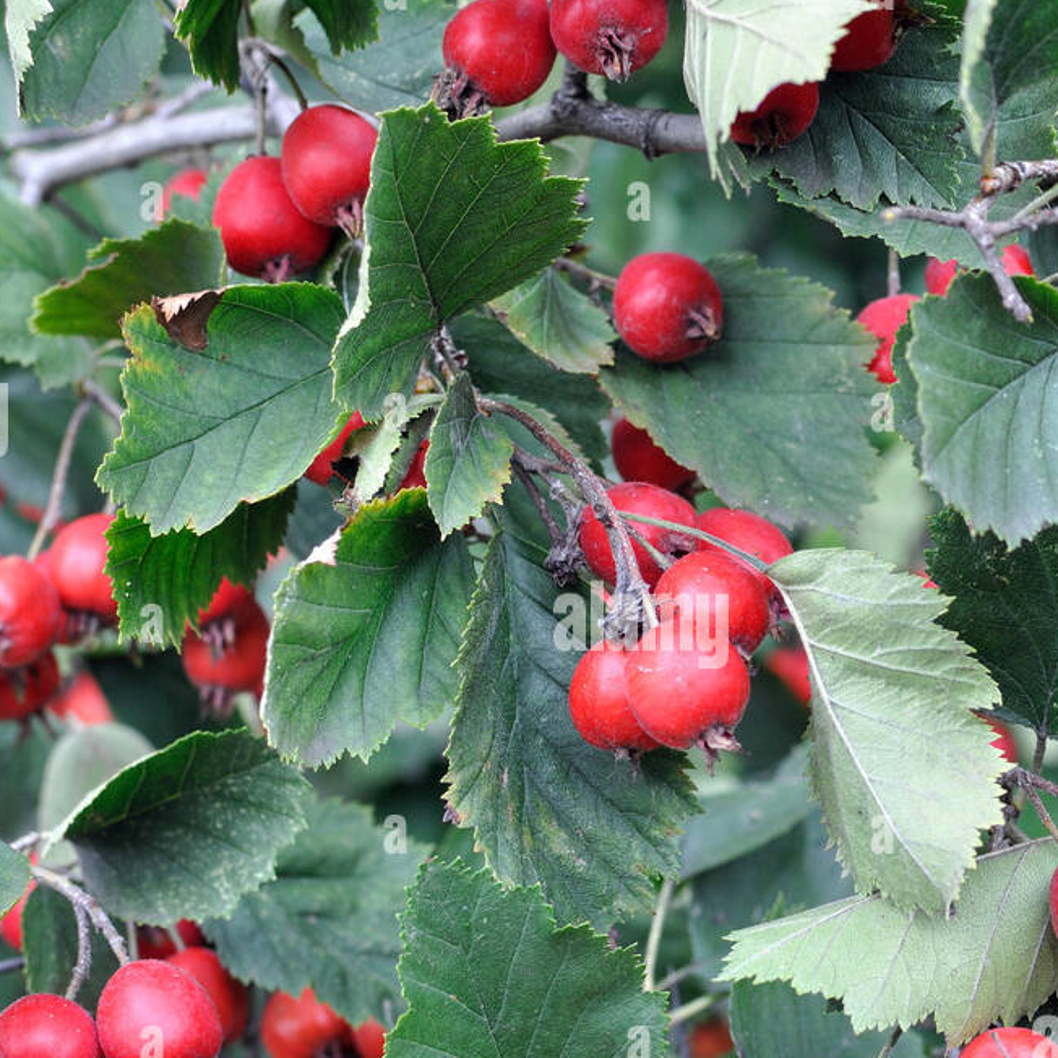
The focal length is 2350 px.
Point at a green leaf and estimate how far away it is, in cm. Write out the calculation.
Position in the image: (542, 752)
Edge pixels: (500, 516), (610, 917)
Span in pixels = sqrt((610 - 500)**2 + (917 - 516)**2) = 416 px
True span ~ 4.4 cm
Distance = focal length * true span / span in pixels = 2350 * 4.4 / 416 = 24.9 cm
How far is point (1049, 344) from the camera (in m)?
0.23
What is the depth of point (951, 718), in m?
0.23
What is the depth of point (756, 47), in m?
0.23
